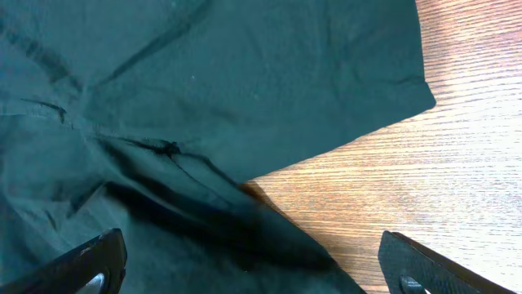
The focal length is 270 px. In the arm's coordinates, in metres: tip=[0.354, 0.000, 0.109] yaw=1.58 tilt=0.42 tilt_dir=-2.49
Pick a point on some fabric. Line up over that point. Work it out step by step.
Fabric: at (171, 96)
Going straight down, the gripper lands at: (298, 176)
Offset right in the image ≈ -0.110 m
Offset up in the image ≈ 0.064 m
Image right, in the arm's axes = (cos(yaw), sin(yaw)) = (cos(1.58), sin(1.58)) = (-0.009, 1.000)
Image up, in the arm's axes = (-sin(yaw), cos(yaw)) = (-1.000, -0.009)
Move = offset right × image right + offset up × image up = -0.110 × (-0.009, 1.000) + 0.064 × (-1.000, -0.009) = (-0.063, -0.111) m
Target = tip + move = (0.354, 0.000) + (-0.063, -0.111) = (0.291, -0.111) m
Length of the move = √((-0.063)² + (-0.111)²) = 0.128 m
Lined up before the move (within 0.02 m)? 0.128 ≥ 0.02, so no
